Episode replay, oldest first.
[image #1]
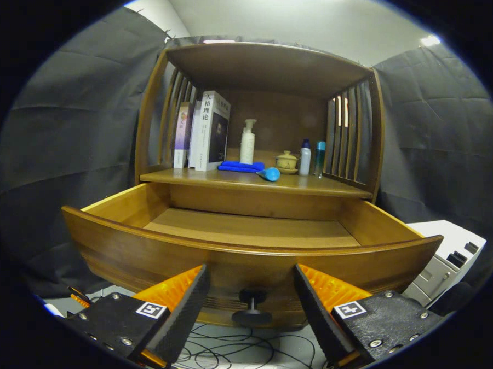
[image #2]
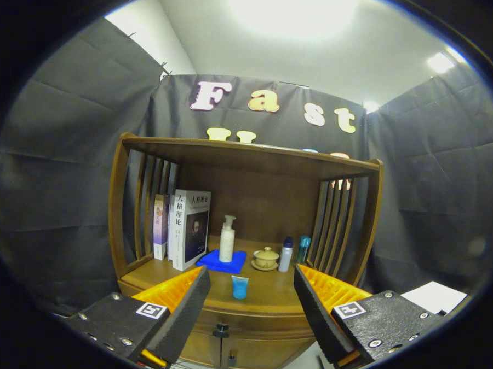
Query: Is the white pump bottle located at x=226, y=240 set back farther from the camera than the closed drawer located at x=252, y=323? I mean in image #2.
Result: yes
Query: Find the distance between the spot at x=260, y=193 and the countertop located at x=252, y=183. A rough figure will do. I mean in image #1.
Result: roughly 99 millimetres
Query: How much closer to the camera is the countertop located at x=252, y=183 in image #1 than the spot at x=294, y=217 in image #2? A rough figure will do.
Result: 275 millimetres
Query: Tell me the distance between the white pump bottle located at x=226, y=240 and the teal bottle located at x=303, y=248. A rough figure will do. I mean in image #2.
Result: roughly 250 millimetres
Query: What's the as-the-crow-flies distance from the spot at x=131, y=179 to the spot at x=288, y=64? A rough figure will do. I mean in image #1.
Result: roughly 972 millimetres
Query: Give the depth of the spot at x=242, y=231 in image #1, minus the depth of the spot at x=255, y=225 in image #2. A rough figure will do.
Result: -259 millimetres
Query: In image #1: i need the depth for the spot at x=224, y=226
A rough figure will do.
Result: roughly 396 millimetres
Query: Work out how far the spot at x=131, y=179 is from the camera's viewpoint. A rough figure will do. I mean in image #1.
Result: roughly 870 millimetres
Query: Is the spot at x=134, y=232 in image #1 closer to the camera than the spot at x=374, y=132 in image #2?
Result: yes
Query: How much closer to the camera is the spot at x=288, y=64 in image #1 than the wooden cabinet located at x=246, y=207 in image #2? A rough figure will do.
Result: 271 millimetres
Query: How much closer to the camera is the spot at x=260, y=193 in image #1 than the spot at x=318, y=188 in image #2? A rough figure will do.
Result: 183 millimetres
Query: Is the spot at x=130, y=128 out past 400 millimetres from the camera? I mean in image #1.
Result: yes
